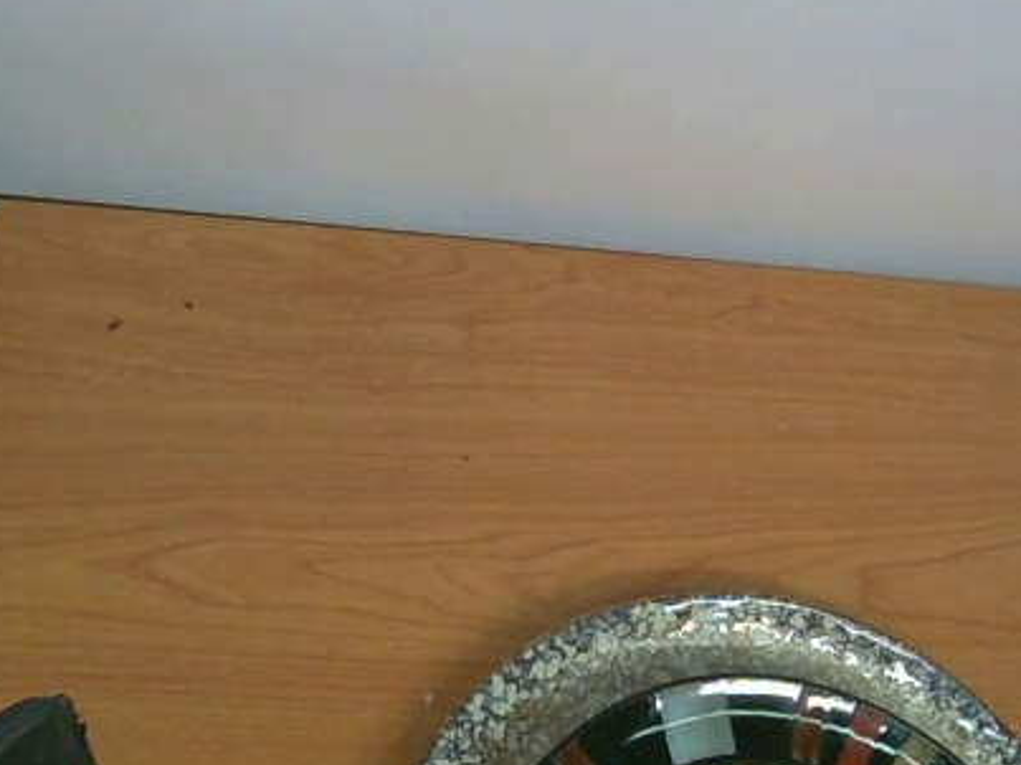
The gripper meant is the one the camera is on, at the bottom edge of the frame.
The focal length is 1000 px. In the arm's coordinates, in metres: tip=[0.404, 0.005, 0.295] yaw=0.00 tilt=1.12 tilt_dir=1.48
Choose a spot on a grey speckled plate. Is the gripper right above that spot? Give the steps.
Grey speckled plate: at (627, 652)
Spot straight below the gripper: below the image
Error right in the image: about 0.076 m
Error up in the image: about 0.135 m
Image right, in the arm's axes = (cos(yaw), sin(yaw)) = (cos(0.00), sin(0.00)) = (1.000, 0.000)
Image up, in the arm's axes = (-sin(yaw), cos(yaw)) = (0.000, 1.000)
Move = error right * image right + error up * image up = 0.076 * (1.000, 0.000) + 0.135 * (0.000, 1.000) = (0.076, 0.135) m
New position = tip + move = (0.404, 0.005) + (0.076, 0.135) = (0.480, 0.140) m
Distance to move = sqrt(0.076^2 + 0.135^2) = 0.155 m
Lined up (within 0.02 m)? 0.155 >= 0.02, so no
